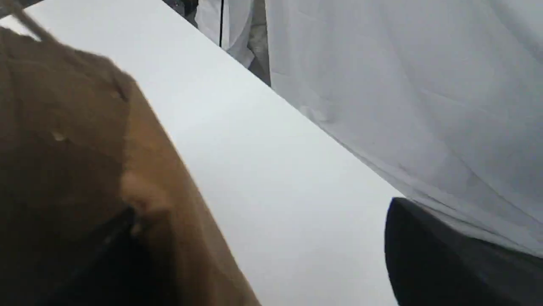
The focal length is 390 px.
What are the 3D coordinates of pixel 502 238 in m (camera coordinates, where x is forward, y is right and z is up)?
(1.062, 0.621, -0.291)

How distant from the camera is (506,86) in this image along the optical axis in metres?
0.988

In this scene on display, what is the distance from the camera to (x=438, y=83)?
3.709 ft

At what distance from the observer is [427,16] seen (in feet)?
3.375

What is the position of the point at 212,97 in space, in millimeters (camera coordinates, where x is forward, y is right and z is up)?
(521, -85, 47)

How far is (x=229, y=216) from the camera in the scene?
1.273 ft

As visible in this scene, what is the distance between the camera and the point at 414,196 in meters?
1.229

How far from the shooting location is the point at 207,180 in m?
0.424

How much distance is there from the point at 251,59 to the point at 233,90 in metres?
1.647

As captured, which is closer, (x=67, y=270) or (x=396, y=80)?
(x=67, y=270)

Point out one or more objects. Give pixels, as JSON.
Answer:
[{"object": "bag", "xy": [85, 170]}]

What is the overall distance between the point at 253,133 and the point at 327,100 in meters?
1.085

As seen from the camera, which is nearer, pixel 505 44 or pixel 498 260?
pixel 498 260

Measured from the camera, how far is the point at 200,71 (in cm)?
56.6

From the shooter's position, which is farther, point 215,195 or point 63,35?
point 63,35

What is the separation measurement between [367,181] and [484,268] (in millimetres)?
316

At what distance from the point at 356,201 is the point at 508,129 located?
858 mm

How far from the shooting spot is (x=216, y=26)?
230.6 centimetres
